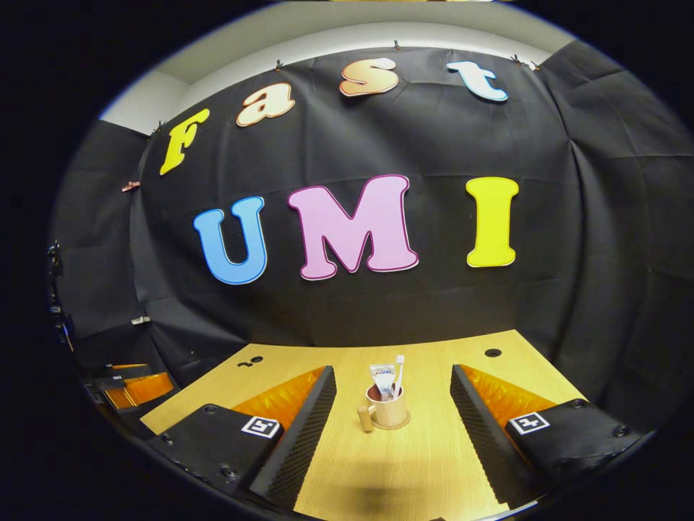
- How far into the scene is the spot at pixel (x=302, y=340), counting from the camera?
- 82 cm
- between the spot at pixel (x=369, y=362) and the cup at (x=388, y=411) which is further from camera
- the spot at pixel (x=369, y=362)
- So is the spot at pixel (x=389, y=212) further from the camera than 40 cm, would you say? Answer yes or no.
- yes
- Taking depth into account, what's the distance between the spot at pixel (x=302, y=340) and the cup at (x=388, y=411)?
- 52 cm
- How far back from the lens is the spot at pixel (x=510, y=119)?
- 48 cm
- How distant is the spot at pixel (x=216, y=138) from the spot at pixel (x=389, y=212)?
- 71 cm
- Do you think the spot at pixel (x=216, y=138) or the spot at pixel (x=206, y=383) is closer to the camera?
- the spot at pixel (x=206, y=383)
